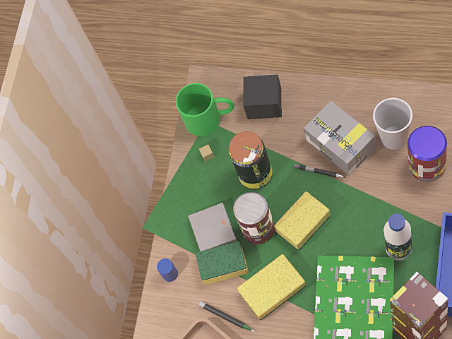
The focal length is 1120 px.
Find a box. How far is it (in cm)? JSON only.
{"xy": [212, 227], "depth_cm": 221.8}
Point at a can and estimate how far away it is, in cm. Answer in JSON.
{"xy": [254, 217], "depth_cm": 210.6}
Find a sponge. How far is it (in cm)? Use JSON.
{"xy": [302, 220], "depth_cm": 218.1}
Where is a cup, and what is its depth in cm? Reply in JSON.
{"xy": [393, 121], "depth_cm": 224.9}
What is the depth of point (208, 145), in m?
2.295
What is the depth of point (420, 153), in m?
2.117
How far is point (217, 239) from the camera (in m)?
2.206
